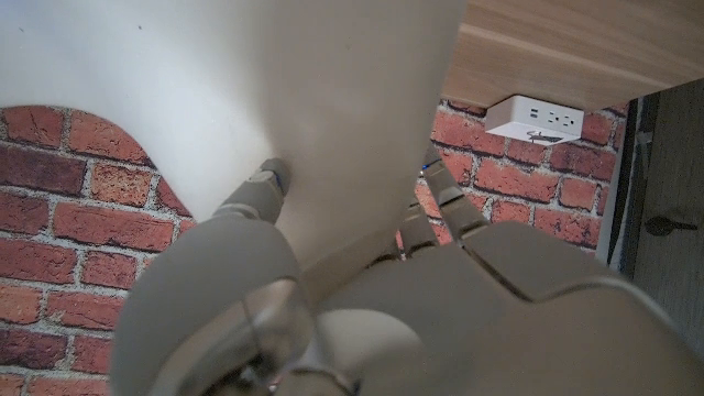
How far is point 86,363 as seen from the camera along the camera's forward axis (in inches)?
16.49

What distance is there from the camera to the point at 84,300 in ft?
1.35

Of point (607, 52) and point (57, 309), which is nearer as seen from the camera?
point (607, 52)

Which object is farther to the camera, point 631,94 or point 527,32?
point 631,94

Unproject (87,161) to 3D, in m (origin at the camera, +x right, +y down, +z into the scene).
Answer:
(-0.429, -0.066, 0.405)

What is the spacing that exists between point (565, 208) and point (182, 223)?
2.557 feet

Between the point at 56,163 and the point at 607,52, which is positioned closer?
the point at 607,52

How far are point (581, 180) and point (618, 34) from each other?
0.37 metres

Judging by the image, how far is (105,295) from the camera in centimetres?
41.6

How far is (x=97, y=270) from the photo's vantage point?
1.353ft

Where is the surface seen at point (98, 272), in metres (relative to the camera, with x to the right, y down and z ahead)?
(-0.419, 0.105, 0.413)

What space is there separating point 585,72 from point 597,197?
1.145ft

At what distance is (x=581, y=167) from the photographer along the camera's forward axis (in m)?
0.54

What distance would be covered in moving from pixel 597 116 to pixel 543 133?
0.23 meters

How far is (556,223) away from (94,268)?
0.90 m

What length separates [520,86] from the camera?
39.7cm

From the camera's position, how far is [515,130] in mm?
452

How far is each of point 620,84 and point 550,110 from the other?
3.32 inches

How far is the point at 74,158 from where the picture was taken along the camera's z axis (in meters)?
0.40

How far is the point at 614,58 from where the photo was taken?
1.004 feet

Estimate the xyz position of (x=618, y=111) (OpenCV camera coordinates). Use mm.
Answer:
(603, -189, 542)
